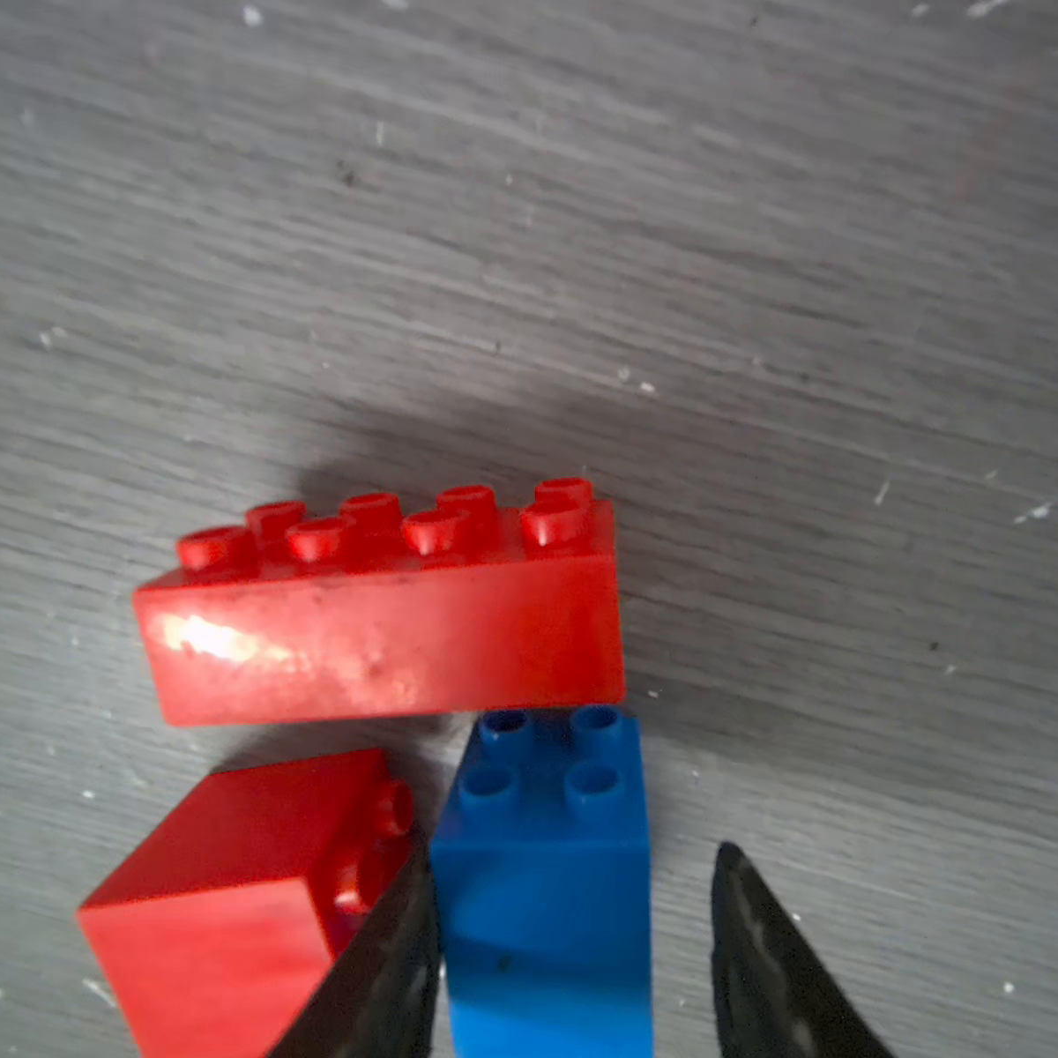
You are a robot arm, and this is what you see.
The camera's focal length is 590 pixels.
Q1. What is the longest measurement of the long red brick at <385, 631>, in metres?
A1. 0.06 metres.

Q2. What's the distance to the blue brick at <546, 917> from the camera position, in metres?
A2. 0.08 metres.

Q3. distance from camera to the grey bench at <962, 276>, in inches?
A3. 4 inches.

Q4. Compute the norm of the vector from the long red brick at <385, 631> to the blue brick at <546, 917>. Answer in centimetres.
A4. 4 centimetres.

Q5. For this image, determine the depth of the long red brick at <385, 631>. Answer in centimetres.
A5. 8 centimetres.

